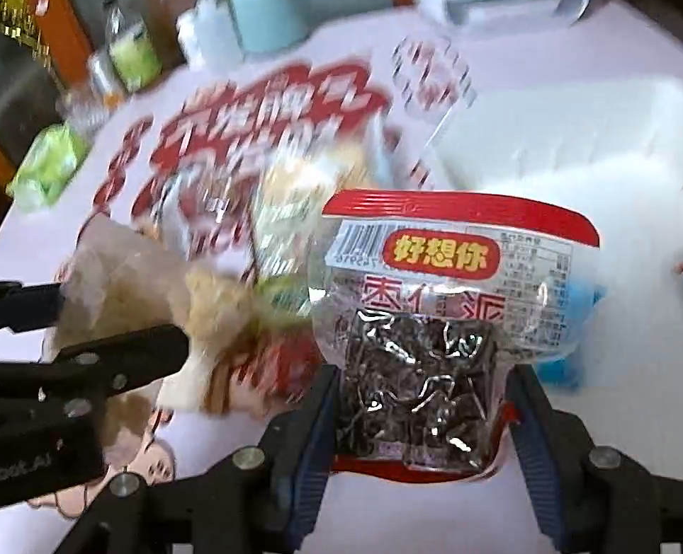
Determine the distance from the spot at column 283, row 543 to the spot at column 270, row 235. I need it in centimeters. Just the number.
29.0
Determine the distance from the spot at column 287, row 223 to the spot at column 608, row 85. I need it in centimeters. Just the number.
28.8
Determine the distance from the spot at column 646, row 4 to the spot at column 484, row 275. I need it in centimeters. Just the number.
330.1
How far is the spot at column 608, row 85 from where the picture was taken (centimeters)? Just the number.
28.0
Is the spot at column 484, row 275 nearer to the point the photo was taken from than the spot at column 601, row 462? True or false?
false
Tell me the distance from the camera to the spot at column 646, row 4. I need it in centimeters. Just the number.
197.8
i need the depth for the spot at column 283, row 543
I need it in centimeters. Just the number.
7.0
